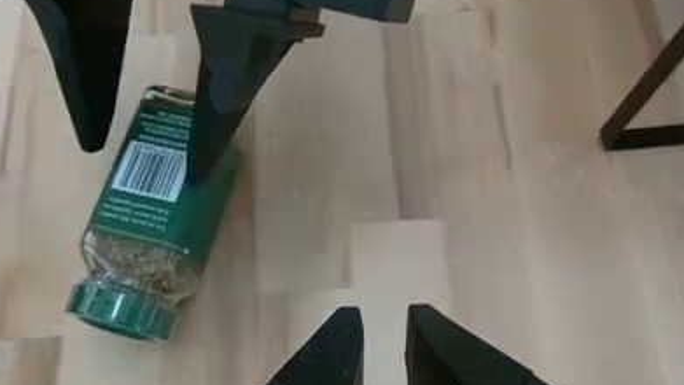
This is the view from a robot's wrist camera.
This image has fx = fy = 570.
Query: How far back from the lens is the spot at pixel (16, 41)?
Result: 12.7 in
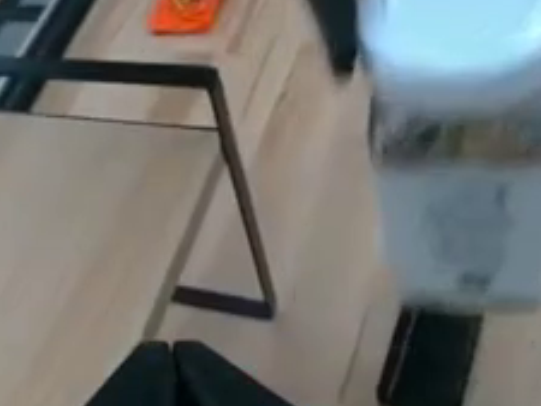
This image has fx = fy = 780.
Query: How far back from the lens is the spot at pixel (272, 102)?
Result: 21.3 in
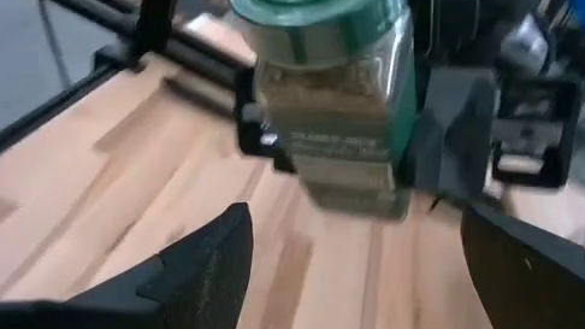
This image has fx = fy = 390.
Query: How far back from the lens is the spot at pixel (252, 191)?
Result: 18.9 in
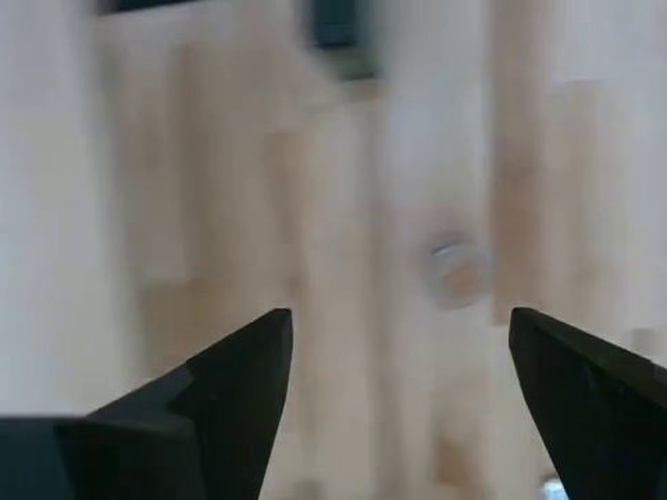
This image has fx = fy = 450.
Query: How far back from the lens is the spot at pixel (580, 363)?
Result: 2.9 in
